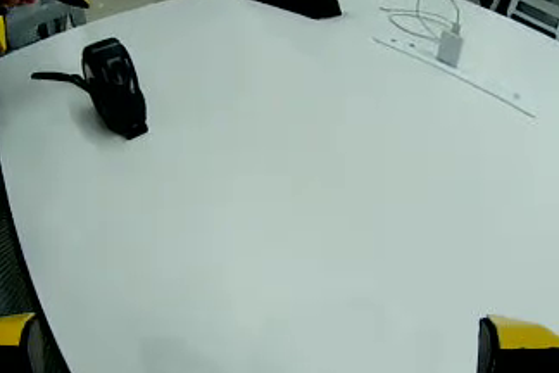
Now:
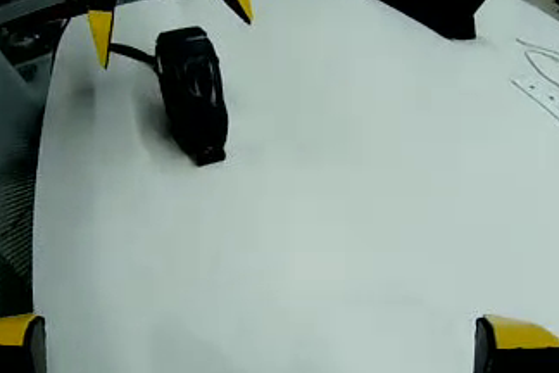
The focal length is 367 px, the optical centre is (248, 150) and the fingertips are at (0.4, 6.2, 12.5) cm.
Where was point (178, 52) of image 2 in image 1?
[101, 58]
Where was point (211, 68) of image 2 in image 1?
[127, 63]
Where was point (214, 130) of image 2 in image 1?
[136, 110]
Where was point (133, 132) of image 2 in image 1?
[74, 130]
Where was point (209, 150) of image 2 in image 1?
[135, 127]
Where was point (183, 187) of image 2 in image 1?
[121, 157]
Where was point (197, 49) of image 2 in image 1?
[115, 52]
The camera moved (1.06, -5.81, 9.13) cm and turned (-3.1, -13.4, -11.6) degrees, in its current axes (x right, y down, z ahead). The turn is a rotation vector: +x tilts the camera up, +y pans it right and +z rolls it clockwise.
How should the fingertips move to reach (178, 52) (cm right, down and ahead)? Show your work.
Same point in image 1: (101, 58)
Lens distortion: too large to triangulate
Depth by eye ≈ 26.5 cm
Right of the camera ≈ -5.2 cm
Down from the camera ≈ -7.4 cm
Offset = (right, down, depth) - fingertips = (-5.2, -7.4, 26.5) - (0.4, 6.2, 12.5) = (-5.6, -13.6, 14.0) cm
Would the fingertips close on that exact spot? no
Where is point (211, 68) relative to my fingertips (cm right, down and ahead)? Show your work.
Same point in image 1: (127, 63)
Lens distortion: too large to triangulate
Depth by eye ≈ 27.0 cm
Right of the camera ≈ -2.8 cm
Down from the camera ≈ -6.2 cm
Offset = (right, down, depth) - fingertips = (-2.8, -6.2, 27.0) - (0.4, 6.2, 12.5) = (-3.2, -12.4, 14.5) cm
Would the fingertips close on that exact spot? no
